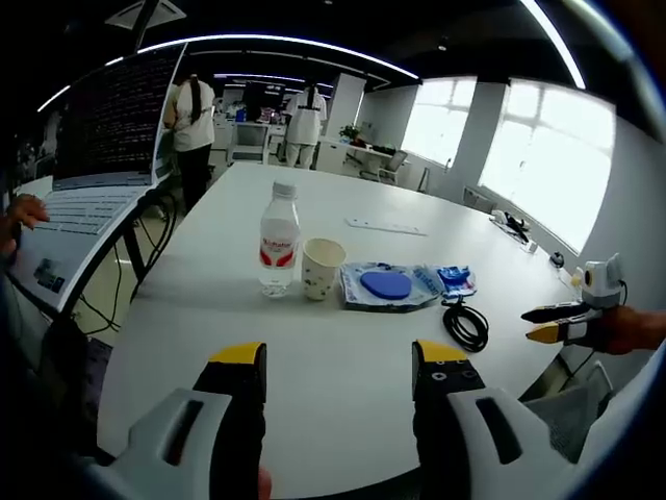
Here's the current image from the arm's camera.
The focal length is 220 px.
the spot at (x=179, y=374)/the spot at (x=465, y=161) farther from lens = spot at (x=465, y=161)
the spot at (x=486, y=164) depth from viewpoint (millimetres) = 2400
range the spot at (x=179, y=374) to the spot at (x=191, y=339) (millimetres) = 56
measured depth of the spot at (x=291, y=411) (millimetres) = 188
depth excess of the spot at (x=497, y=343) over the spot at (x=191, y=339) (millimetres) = 112
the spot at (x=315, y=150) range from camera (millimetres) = 2999
